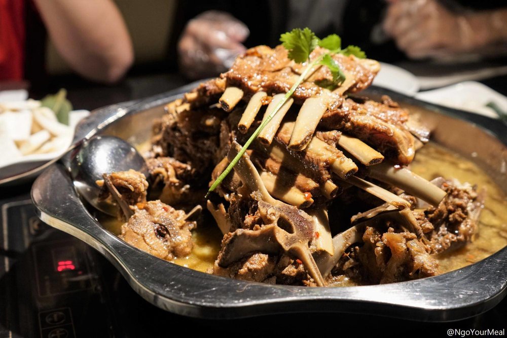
Q: Quick check: width of the exposed rib bone at <273, 232>? (Unit: mm) Answer in a sentence.
A: It's about 68 mm across.
Q: For my lab report, what is the width of the cilantro sprig? (Unit: mm) Tell me briefly.
A: Around 60 mm across.
Q: Where along the depth axis is the braised meat at <296, 178>, counting from the camera? (Unit: mm) Answer in a sentence.
A: It's about 527 mm away.
Q: what is distance of the exposed rib bone at <273, 232> to the camera
(Unit: mm) Tell me briefly.
A: Looks like 487 mm.
Q: Actual length of the exposed rib bone at <273, 232>, please. (Unit: mm) Tell me briefly.
A: Roughly 115 mm at its longest.
Q: Which is physically bigger? the braised meat at <296, 178> or the cilantro sprig
Answer in a sentence.
A: I'd go with the braised meat.
